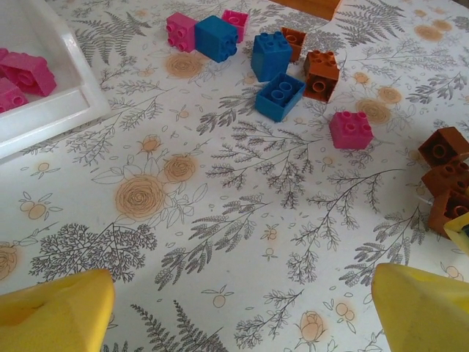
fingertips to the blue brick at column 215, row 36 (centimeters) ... 28.9
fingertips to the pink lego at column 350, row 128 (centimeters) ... 22.2
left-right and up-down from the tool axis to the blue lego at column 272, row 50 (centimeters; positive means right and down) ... 3.5, -6.0
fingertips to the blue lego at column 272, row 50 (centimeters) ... 26.3
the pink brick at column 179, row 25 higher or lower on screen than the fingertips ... higher
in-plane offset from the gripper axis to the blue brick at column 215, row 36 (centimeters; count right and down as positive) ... -2.6, -7.4
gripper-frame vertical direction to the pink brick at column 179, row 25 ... up
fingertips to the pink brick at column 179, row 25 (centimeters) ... 30.9
